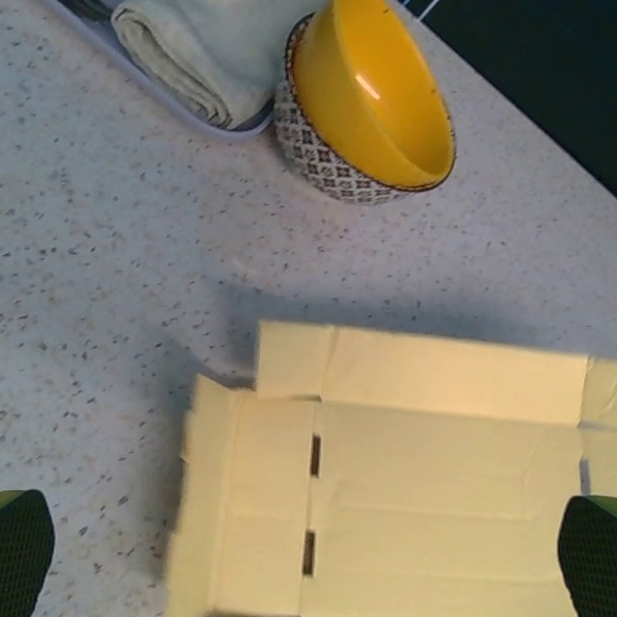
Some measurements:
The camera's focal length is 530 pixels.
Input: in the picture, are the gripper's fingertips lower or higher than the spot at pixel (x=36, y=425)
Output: The gripper's fingertips are lower in the picture.
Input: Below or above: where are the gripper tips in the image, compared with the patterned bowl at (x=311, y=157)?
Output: The gripper tips appear below the patterned bowl at (x=311, y=157) in the image.
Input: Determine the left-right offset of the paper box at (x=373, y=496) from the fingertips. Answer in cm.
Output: Just about 3 cm right.
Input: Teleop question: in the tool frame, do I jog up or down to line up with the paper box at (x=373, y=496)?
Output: It's down.
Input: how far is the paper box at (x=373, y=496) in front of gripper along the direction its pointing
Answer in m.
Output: 0.13 m forward.
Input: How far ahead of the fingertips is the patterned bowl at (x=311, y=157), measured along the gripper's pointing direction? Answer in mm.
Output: 217 mm ahead.
